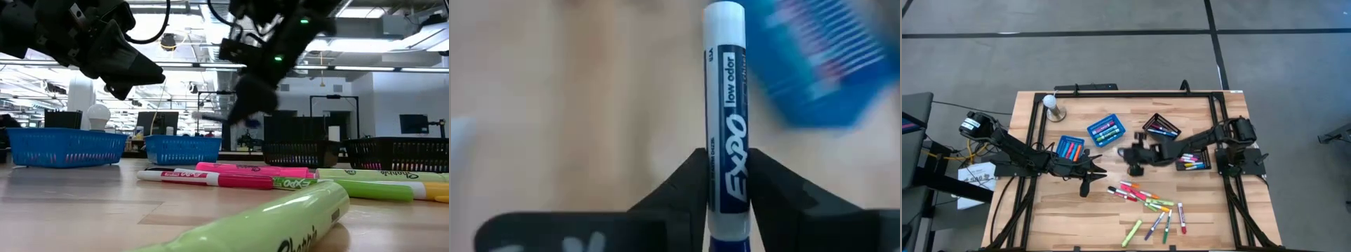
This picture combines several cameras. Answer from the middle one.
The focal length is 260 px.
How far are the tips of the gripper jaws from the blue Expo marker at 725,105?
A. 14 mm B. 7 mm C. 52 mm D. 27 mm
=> D. 27 mm
